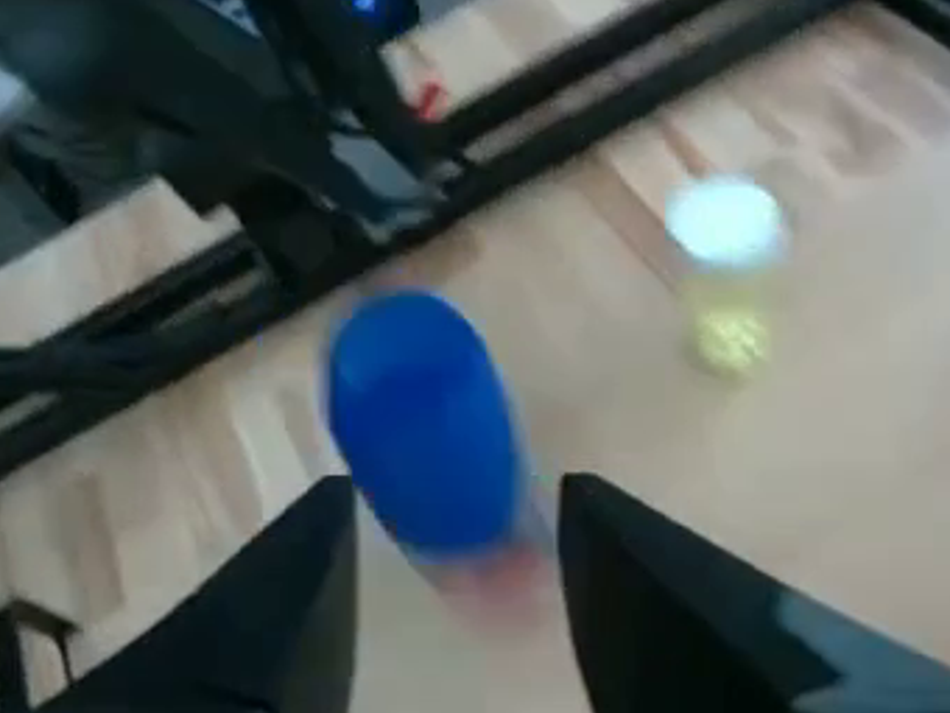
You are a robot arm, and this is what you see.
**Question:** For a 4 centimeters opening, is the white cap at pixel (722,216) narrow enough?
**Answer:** Yes

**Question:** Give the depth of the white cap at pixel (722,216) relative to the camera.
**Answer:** ~23.1 centimeters

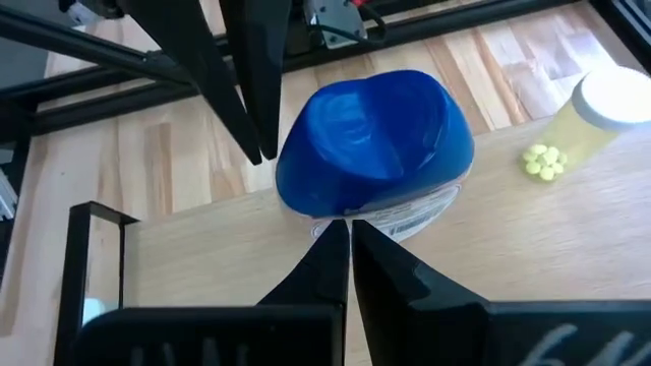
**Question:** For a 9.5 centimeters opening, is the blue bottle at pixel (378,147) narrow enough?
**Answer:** Yes

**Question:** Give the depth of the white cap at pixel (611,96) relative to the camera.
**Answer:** ~12.2 centimeters

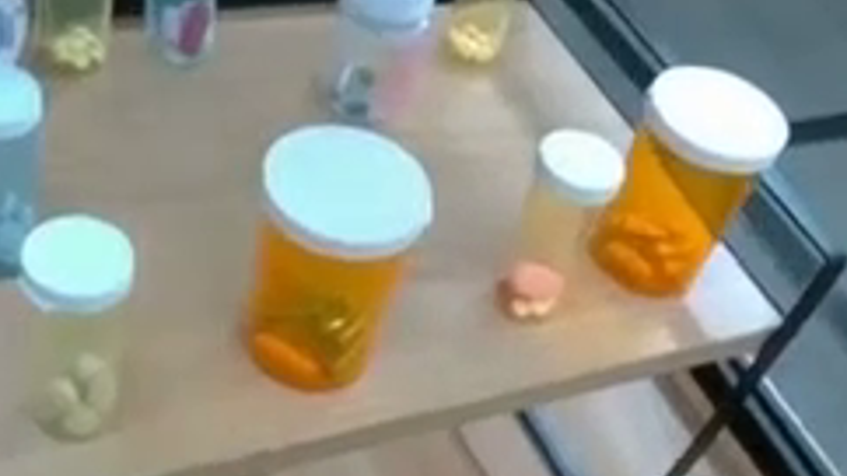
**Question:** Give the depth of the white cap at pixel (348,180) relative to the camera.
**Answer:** ~29.5 centimeters

